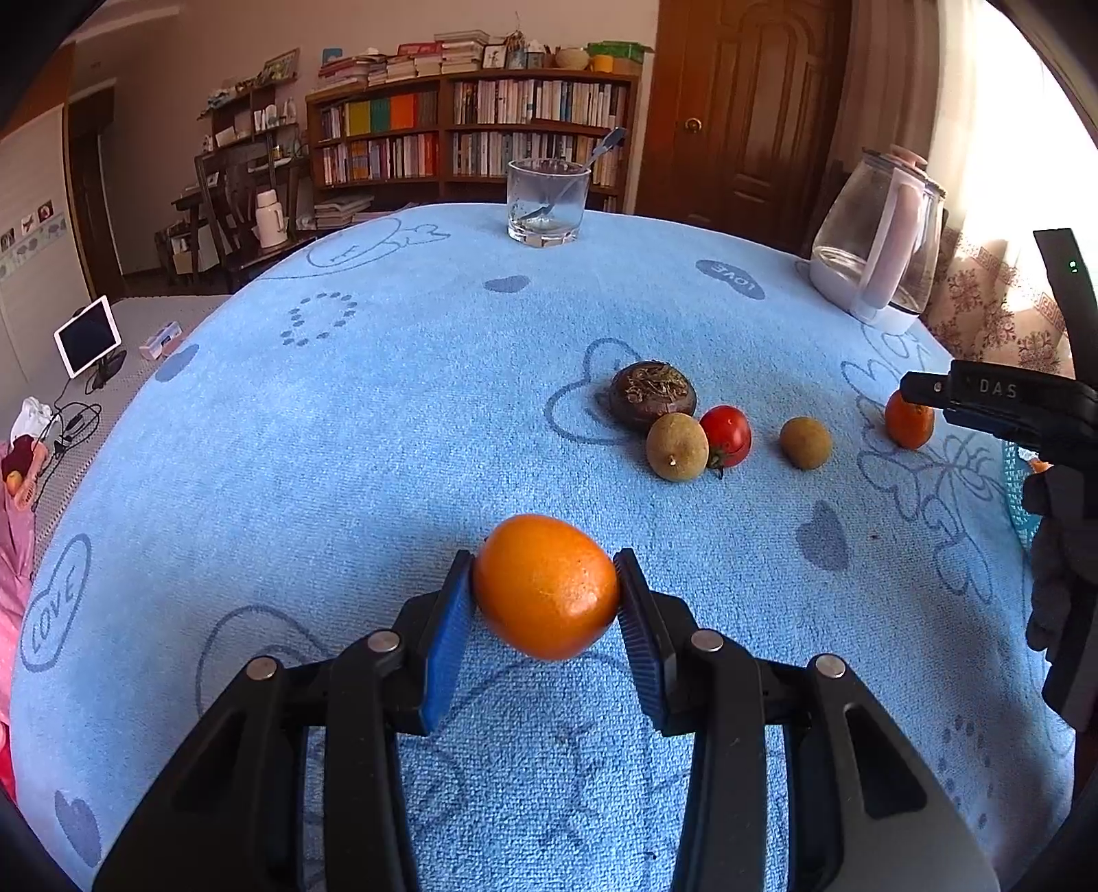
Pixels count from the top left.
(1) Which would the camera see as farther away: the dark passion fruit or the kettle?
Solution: the kettle
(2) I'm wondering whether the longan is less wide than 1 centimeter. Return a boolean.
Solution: false
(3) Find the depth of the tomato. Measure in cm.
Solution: 17.0 centimeters
